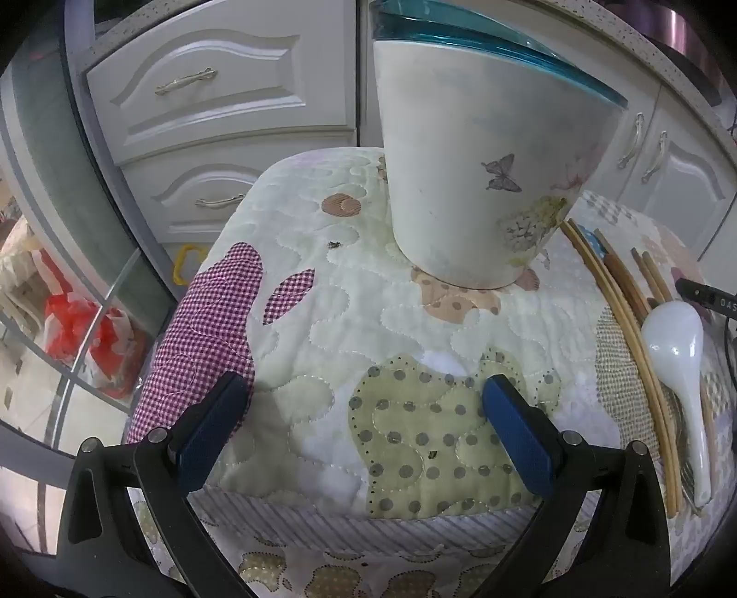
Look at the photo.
| point [280, 391] depth from viewpoint | 4.2 in |
| measured distance point [518, 354] to point [280, 391] | 4.2 in |
| proximity winner point [289, 132] vs point [392, 279] | point [392, 279] |
| real distance point [452, 357] to point [289, 132] | 13.3 in |
| point [231, 424] depth (from camera) | 3.5 in |
